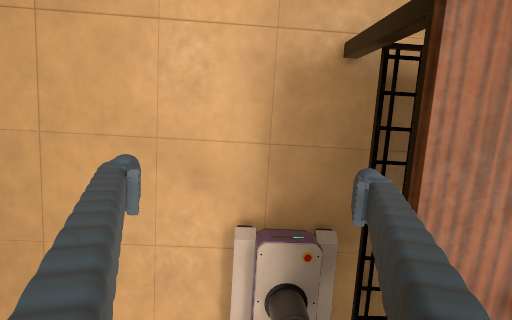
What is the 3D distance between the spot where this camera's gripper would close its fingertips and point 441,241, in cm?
71.8

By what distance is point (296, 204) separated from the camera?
5.466 feet

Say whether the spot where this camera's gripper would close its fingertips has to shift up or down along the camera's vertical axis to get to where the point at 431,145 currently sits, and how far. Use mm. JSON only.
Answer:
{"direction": "up", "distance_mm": 59}

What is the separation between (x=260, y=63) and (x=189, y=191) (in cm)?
71.5

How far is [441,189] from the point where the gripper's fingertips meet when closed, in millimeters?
674

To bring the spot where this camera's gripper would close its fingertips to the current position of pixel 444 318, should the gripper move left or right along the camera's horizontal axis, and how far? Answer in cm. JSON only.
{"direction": "right", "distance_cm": 6.0}

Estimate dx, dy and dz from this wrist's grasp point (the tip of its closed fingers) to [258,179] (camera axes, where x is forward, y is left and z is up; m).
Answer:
(1.335, -0.020, -0.073)

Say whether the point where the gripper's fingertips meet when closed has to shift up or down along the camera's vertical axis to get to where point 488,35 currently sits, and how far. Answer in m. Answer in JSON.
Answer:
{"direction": "up", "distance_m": 0.308}

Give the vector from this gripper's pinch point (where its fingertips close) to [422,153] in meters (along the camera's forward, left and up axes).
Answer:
(0.488, -0.411, 0.040)

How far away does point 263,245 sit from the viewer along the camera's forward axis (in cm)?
143.9

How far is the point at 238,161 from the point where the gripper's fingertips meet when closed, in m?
1.318

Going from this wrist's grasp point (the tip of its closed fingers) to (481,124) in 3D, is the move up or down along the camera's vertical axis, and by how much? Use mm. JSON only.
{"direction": "up", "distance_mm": 109}

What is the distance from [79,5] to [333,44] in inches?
46.45

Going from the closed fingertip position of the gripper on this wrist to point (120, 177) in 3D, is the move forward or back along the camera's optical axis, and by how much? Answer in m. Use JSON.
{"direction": "back", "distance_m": 0.062}

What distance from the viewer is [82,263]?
10.9 cm

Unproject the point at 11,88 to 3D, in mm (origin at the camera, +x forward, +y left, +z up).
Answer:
(1514, 1135, 332)

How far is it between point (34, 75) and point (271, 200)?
4.147ft

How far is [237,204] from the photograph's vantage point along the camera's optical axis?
1.651 meters

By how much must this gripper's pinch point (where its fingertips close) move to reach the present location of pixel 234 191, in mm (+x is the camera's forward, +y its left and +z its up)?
(1338, 101, -134)

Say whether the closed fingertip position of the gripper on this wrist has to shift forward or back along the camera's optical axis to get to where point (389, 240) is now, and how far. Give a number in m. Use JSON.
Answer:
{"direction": "back", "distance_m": 0.147}
